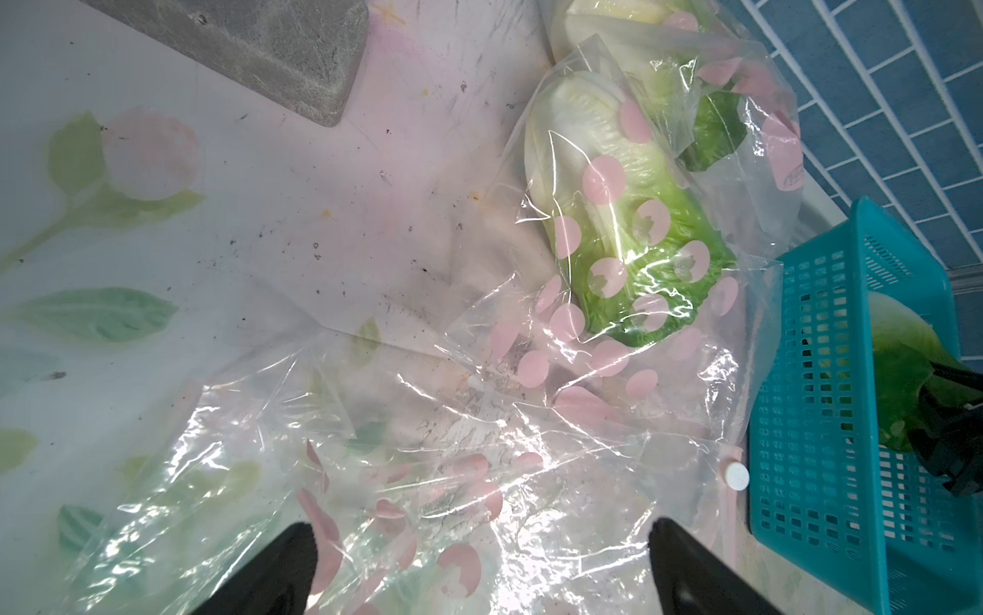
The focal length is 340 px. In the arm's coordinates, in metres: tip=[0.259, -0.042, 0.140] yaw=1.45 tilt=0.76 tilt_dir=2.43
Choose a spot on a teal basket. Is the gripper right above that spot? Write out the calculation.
Teal basket: pixel (851, 511)
Spot straight below the gripper: (382, 447)
Gap right in the picture ~ 0.353 m
Gap up in the picture ~ -0.062 m
Picture right, in the arm's axes = (cos(yaw), sin(yaw)) = (cos(1.45), sin(1.45)) = (0.121, 0.993)
Picture up, in the arm's axes = (-sin(yaw), cos(yaw)) = (-0.993, 0.121)
Move = gap right * picture right + gap up * picture up = 0.353 * (0.121, 0.993) + (-0.062) * (-0.993, 0.121) = (0.104, 0.343) m
Target = tip + move = (0.259, -0.042) + (0.104, 0.343) = (0.363, 0.301) m
Distance to move = sqrt(0.104**2 + 0.343**2) = 0.358 m
Lined up (within 0.02 m)? 0.358 >= 0.02, so no
